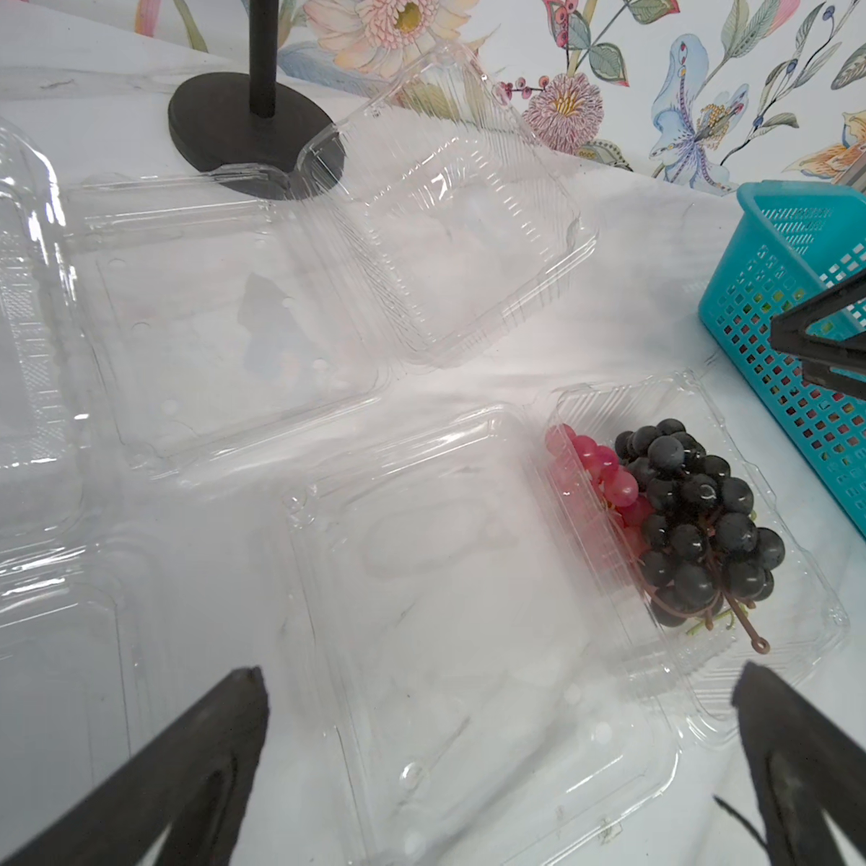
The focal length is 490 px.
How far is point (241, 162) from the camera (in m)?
0.312
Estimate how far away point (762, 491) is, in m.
0.369
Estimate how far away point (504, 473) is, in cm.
28.8
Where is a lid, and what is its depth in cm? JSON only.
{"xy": [506, 747], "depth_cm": 21.5}
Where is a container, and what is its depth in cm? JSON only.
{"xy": [257, 308], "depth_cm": 27.9}
